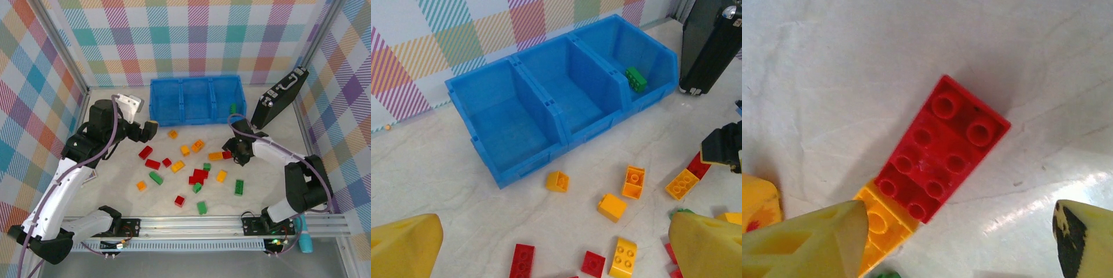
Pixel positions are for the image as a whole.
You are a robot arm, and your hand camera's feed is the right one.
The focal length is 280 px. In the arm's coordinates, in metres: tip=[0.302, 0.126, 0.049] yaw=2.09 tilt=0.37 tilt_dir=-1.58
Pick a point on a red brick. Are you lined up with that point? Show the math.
Red brick: pixel (941, 148)
Going straight down, the gripper lands at: (985, 164)
Offset right in the image ≈ -0.013 m
Offset up in the image ≈ 0.016 m
Image right, in the arm's axes = (cos(yaw), sin(yaw)) = (cos(2.09), sin(2.09)) = (-0.496, 0.868)
Image up, in the arm's axes = (-sin(yaw), cos(yaw)) = (-0.868, -0.496)
Move = offset right * image right + offset up * image up = -0.013 * (-0.496, 0.868) + 0.016 * (-0.868, -0.496) = (-0.007, -0.019) m
Target = tip + move = (0.302, 0.126) + (-0.007, -0.019) = (0.295, 0.107) m
Length of the move = sqrt((-0.007)^2 + (-0.019)^2) = 0.02025 m
Lined up (within 0.02 m)? 0.02025 >= 0.02, so no
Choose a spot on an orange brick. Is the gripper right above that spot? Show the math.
Orange brick: pixel (882, 229)
Going straight down, the gripper lands at: (985, 164)
Offset right in the image ≈ -0.046 m
Offset up in the image ≈ -0.032 m
Image right, in the arm's axes = (cos(yaw), sin(yaw)) = (cos(2.09), sin(2.09)) = (-0.496, 0.868)
Image up, in the arm's axes = (-sin(yaw), cos(yaw)) = (-0.868, -0.496)
Move = offset right * image right + offset up * image up = -0.046 * (-0.496, 0.868) + (-0.032) * (-0.868, -0.496) = (0.051, -0.024) m
Target = tip + move = (0.302, 0.126) + (0.051, -0.024) = (0.353, 0.102) m
Length of the move = sqrt(0.051^2 + (-0.024)^2) = 0.056 m
Lined up (within 0.02 m)? 0.056 >= 0.02, so no
